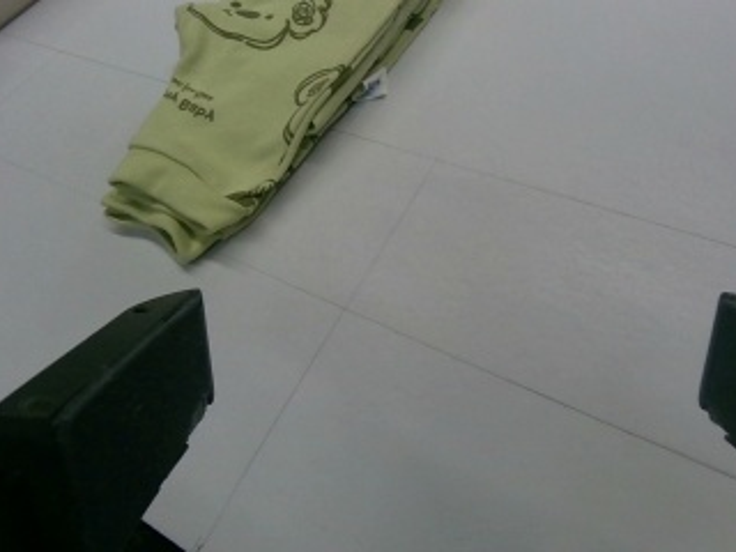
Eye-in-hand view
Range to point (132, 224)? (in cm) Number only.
27.2

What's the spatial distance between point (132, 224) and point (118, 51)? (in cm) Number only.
16.6

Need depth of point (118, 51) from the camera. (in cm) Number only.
36.2

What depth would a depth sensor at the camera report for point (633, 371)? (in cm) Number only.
18.4

